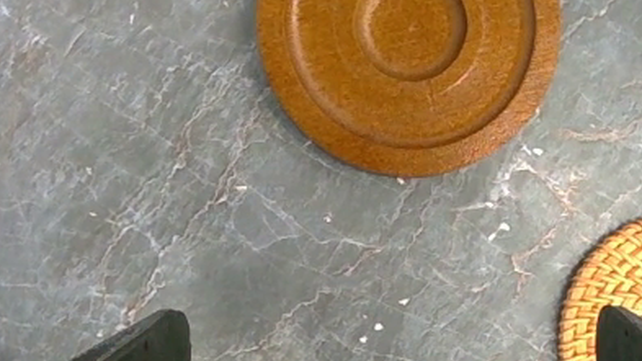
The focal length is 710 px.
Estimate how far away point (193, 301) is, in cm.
26.2
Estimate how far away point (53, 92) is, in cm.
25.4
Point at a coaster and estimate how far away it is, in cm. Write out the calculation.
Pixel: (409, 2)
Edge pixels: (258, 22), (559, 22)
Span in the image = 559 - 258 = 301 px
Real span ≈ 10.8 cm
Depth = focal length * real span / span in the image = 710 * 10.8 / 301 = 25.5 cm
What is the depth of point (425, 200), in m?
0.267
